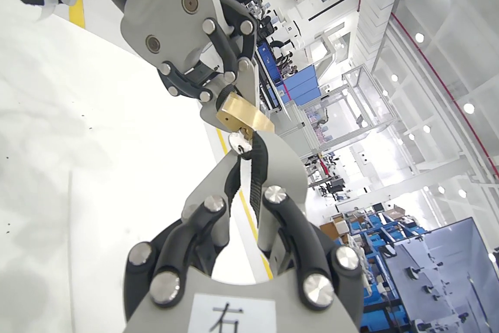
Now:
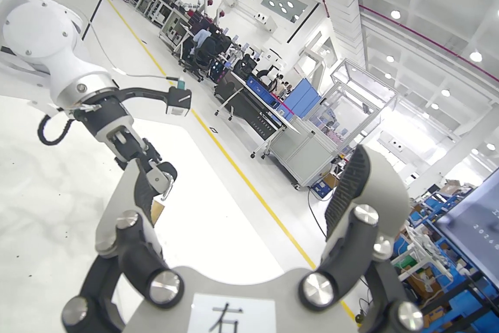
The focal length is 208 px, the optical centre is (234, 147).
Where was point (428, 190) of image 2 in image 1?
[372, 206]
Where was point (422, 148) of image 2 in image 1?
[383, 169]
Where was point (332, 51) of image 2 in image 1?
[346, 47]
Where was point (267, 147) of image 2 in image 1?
hidden
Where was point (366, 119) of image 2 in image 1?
[356, 131]
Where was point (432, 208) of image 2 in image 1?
[372, 224]
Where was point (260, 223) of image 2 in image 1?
hidden
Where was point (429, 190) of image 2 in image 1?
[373, 207]
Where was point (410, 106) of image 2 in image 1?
[391, 128]
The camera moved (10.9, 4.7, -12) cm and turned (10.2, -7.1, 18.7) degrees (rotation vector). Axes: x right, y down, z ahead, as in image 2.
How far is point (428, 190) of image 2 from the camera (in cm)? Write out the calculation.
In image 1: (372, 206)
Lens distortion: too large to triangulate
Estimated depth ≈ 500.8 cm
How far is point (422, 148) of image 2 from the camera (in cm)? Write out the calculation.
In image 1: (383, 169)
Lens distortion: too large to triangulate
Estimated depth ≈ 540.0 cm
